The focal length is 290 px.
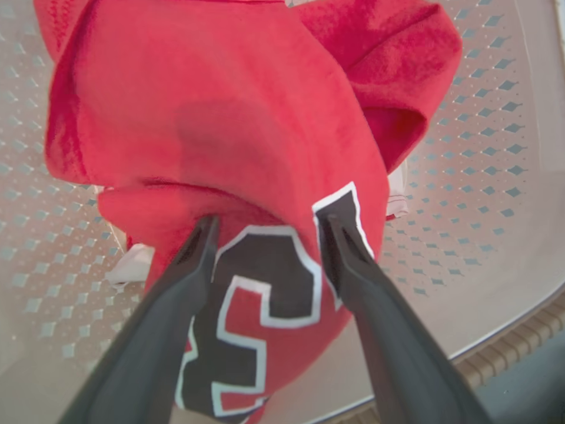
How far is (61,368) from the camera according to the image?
0.409 ft

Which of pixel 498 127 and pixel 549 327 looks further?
pixel 498 127

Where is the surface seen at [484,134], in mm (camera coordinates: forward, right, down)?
(168, 121, -46)

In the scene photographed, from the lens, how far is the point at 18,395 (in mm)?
103

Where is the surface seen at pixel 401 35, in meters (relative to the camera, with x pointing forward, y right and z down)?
(0.137, 0.058, -0.087)

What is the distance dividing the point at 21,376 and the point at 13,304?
31 mm

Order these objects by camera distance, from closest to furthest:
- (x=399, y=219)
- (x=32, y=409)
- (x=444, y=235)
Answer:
(x=32, y=409) < (x=444, y=235) < (x=399, y=219)

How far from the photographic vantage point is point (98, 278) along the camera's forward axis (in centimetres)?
17.9

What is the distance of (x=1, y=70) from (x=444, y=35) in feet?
0.722

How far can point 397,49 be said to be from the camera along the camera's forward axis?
138 mm

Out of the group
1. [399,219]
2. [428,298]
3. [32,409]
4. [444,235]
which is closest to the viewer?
[32,409]

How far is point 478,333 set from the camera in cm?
12.1

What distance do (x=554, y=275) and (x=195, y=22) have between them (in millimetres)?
181

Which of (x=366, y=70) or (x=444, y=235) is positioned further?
(x=444, y=235)

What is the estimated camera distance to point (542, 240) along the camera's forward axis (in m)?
0.137

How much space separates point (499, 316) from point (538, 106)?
4.16 inches

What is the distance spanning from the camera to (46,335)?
128 millimetres

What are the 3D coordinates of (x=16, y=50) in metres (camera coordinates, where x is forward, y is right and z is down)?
(0.140, -0.139, -0.084)

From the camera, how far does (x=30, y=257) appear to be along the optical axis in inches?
5.57

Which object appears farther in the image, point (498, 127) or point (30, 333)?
point (498, 127)

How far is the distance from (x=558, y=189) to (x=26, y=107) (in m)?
0.289

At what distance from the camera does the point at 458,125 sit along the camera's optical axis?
0.597 feet

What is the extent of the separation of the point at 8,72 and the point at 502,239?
0.913ft
